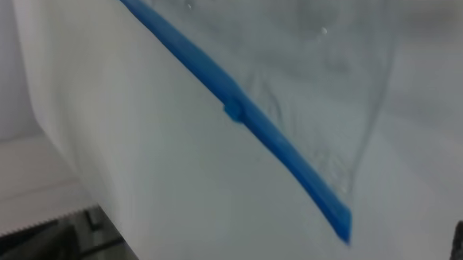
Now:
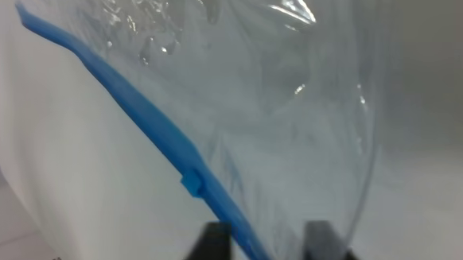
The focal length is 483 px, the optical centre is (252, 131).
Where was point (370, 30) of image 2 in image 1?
out of view
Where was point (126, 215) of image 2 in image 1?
[163, 152]
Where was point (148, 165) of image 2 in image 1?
[186, 105]
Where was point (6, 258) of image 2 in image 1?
[34, 208]
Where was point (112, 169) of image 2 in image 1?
[151, 110]
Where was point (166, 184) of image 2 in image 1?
[203, 121]
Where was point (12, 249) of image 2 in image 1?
[39, 200]
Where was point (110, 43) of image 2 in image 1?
out of view
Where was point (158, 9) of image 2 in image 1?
out of view
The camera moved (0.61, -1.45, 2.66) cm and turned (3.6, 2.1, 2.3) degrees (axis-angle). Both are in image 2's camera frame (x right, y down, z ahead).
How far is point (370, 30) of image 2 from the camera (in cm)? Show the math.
In image 1: out of view, so can't triangulate
Estimated depth: about 13.5 cm
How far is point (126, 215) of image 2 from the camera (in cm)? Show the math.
In image 1: (163, 152)
Lens distortion: small
Without the rotation = (163, 152) rotated by (-3.6, -2.1, -2.3) degrees = (146, 187)
Parallax in y = 187 - 215 = -28 px
Pixels from centre = 187 - 131 = 56 px
Depth = (focal length * move down - pixels from centre * move ahead) / parallax = (483 * (-1.45) - 56 * 2.66) / (-28) = (-700.35 - 148.96) / (-28) = -849.31 / (-28) = 30.3 cm
